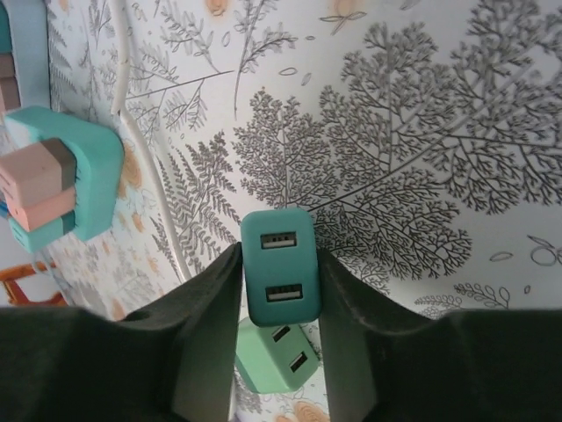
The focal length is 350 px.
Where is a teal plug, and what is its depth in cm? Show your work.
Location: (277, 236)
Opposite edges: (274, 209), (287, 324)
Size in pixels = sqrt((287 - 274)^2 + (324 - 209)^2) = 116 px
Actual size: about 4.2 cm
Depth = focal length * actual size / size in pixels = 350 * 4.2 / 116 = 12.7 cm
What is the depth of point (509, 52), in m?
0.087
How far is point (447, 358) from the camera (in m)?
0.038
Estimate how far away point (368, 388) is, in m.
0.063
